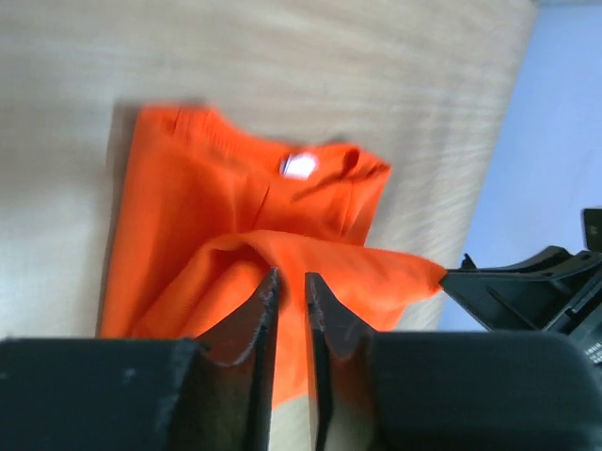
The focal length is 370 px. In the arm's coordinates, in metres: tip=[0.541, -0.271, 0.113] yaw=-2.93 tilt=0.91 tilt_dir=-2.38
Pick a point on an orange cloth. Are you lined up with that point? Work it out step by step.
Orange cloth: at (212, 215)
Going straight down, the gripper lands at: (178, 214)
Gap right in the image ~ 0.020 m
Gap up in the image ~ -0.006 m
Image right, in the arm's axes = (cos(yaw), sin(yaw)) = (cos(-2.93), sin(-2.93)) = (-0.978, -0.210)
Image up, in the arm's axes = (-sin(yaw), cos(yaw)) = (0.210, -0.978)
Move = gap right * image right + gap up * image up = 0.020 * (-0.978, -0.210) + (-0.006) * (0.210, -0.978) = (-0.021, 0.002) m
Goal = tip + move = (0.541, -0.271) + (-0.021, 0.002) = (0.520, -0.269) m
Distance to move = sqrt((-0.021)**2 + 0.002**2) = 0.021 m
Lined up (within 0.02 m)? 0.021 >= 0.02, so no
